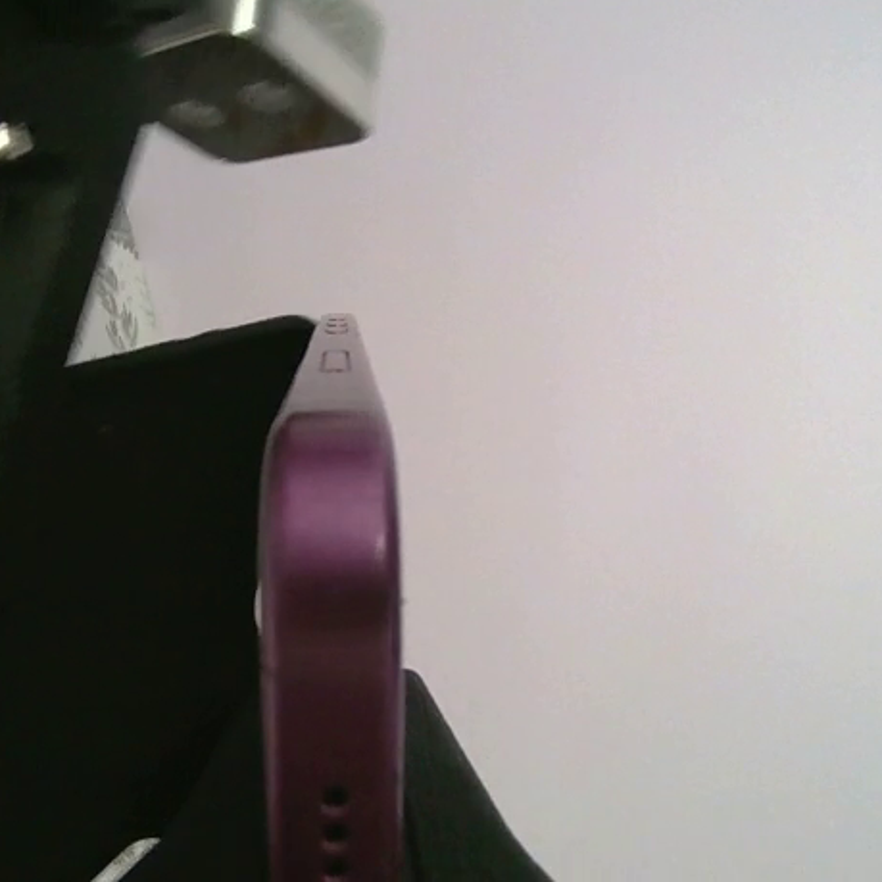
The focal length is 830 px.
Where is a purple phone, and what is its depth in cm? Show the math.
Pixel: (329, 596)
Opposite edges: (260, 600), (400, 597)
Apparent span = sqrt((400 - 260)**2 + (600 - 597)**2) = 140 px
Actual span ~ 1.0 cm
Distance from the camera = focal length * actual span / apparent span = 830 * 1.0 / 140 = 5.9 cm
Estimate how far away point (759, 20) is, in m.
0.438
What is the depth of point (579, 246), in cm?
48.2
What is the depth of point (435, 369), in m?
0.521
